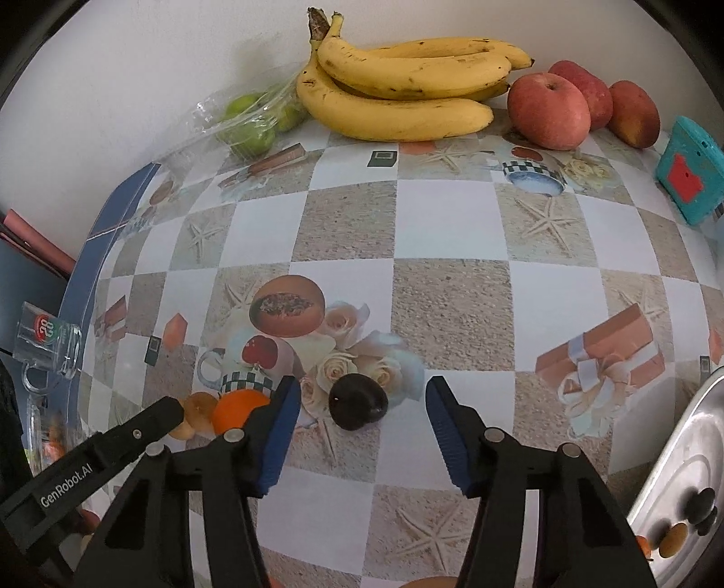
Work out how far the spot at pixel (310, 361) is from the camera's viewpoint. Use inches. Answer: 6.0in or so.
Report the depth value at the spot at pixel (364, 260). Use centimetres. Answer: 16.3cm from the camera.
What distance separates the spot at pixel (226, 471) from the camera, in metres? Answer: Its depth is about 0.058m.
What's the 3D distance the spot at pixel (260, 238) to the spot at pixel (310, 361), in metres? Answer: It's about 0.101m.
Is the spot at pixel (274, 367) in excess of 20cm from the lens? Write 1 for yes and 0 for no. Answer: 0
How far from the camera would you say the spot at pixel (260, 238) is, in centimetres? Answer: About 19.0cm from the camera.
